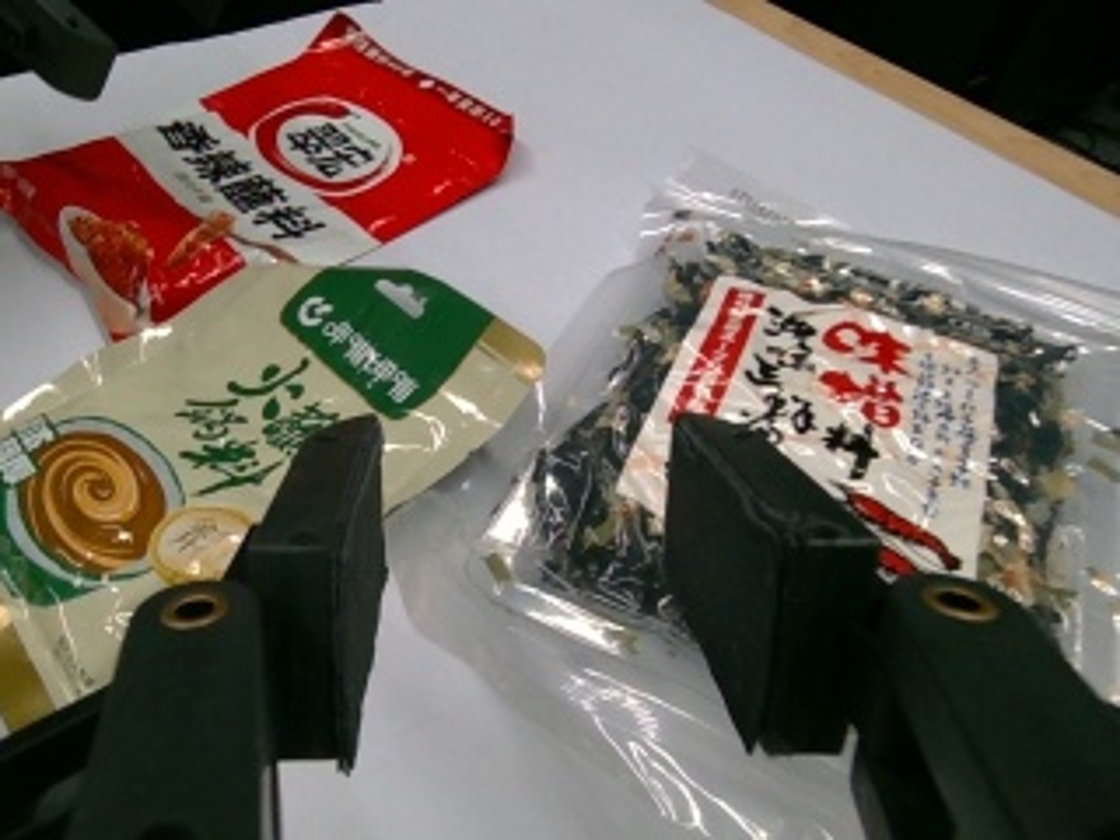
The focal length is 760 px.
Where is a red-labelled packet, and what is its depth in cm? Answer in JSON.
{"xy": [320, 155], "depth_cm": 37.1}
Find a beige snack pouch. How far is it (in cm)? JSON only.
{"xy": [89, 498], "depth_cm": 23.5}
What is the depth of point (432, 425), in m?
0.243
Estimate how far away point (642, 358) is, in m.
0.259
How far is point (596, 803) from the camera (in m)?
0.186
